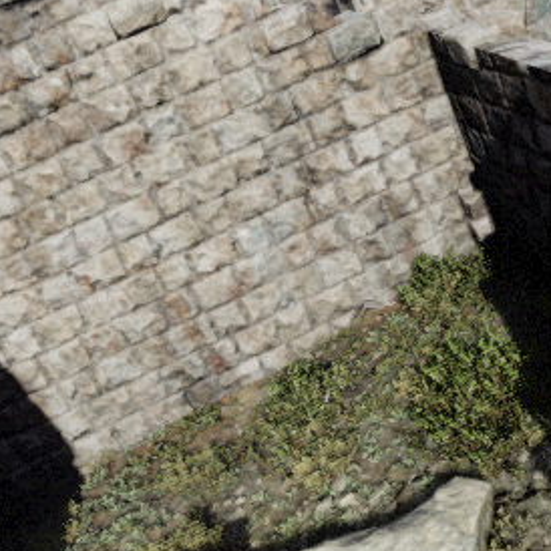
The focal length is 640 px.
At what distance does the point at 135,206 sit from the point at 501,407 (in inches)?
192

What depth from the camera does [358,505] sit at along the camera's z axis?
6.99 metres

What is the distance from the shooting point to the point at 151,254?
8.68 metres

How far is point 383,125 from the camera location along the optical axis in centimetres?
860

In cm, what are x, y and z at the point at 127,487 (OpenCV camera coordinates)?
(-198, 272, 916)

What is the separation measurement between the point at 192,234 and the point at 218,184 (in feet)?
2.53

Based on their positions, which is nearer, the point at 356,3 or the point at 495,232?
the point at 495,232

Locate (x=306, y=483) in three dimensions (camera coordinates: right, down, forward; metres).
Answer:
(0.33, 2.19, 7.60)

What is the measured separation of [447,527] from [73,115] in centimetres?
600

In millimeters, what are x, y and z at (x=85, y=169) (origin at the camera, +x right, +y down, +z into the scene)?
(-2452, -1382, 8110)

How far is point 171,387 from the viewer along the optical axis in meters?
9.54

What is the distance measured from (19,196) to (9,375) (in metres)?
2.53

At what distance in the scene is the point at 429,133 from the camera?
28.8 ft

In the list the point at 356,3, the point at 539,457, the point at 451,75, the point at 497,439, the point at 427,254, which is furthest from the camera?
the point at 356,3

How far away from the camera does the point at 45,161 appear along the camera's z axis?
7.99m

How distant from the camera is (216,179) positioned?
845cm

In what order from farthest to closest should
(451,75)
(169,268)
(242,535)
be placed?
(169,268) → (451,75) → (242,535)

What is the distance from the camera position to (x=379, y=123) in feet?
28.1

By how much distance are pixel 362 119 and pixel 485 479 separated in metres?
4.50

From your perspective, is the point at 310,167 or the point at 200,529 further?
the point at 310,167

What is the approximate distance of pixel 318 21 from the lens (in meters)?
7.92

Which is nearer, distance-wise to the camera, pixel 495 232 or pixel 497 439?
pixel 497 439

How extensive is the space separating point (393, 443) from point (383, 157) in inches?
144
